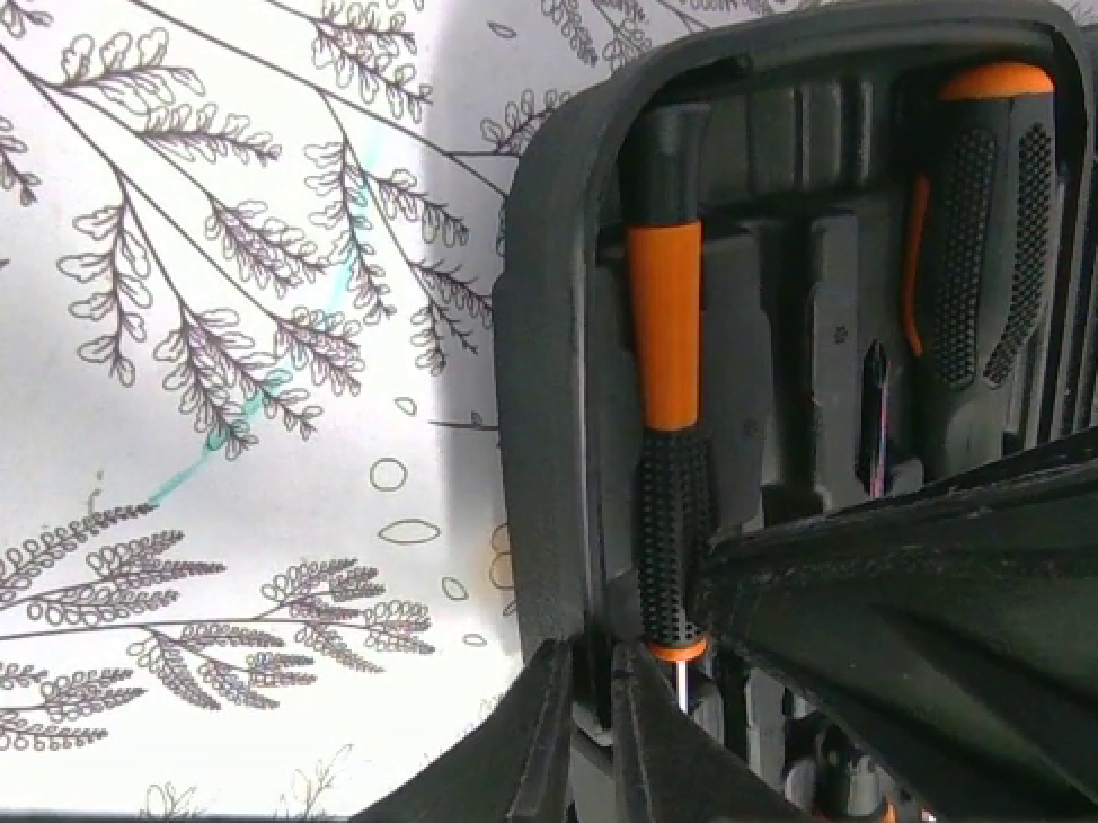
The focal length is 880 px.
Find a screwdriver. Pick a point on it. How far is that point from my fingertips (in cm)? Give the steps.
Where the fingertips would meet: pixel (587, 654), depth: about 14.9 cm
Screwdriver: pixel (977, 240), depth: about 17.7 cm
Forward = object depth - fingertip depth = 17.7 - 14.9 = 2.8 cm
Right of the fingertips: about 7.8 cm
Down from the fingertips: about -8.0 cm
Total distance = sqrt(forward^2 + right^2 + down^2) = sqrt(2.8^2 + 7.8^2 + (-8.0)^2) = 11.5 cm
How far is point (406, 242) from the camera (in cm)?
13.5
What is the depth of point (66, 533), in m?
0.118
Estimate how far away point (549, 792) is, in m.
0.086
